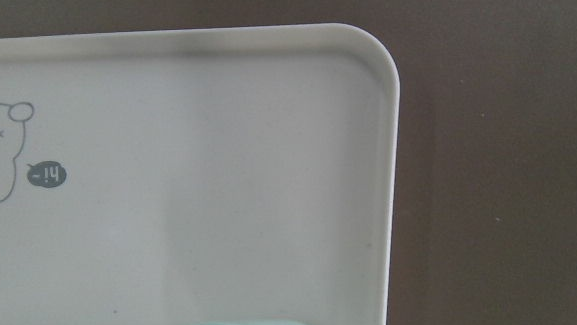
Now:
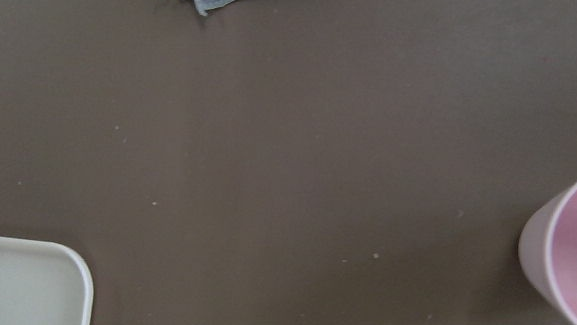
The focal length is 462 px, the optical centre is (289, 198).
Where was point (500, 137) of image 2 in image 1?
out of view
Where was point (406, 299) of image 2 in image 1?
out of view
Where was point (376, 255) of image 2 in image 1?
out of view
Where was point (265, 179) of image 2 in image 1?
out of view
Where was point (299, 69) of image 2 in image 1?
out of view
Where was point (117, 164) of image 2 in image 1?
out of view
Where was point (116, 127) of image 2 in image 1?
out of view
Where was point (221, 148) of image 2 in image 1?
out of view
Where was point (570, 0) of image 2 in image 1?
out of view
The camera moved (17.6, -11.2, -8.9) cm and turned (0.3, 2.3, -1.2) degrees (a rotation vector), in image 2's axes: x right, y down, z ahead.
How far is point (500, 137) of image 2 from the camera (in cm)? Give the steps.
In image 1: out of view, so can't triangulate
Depth ≈ 26.9 cm
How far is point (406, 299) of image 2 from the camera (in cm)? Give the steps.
In image 1: out of view, so can't triangulate
Depth ≈ 27.4 cm
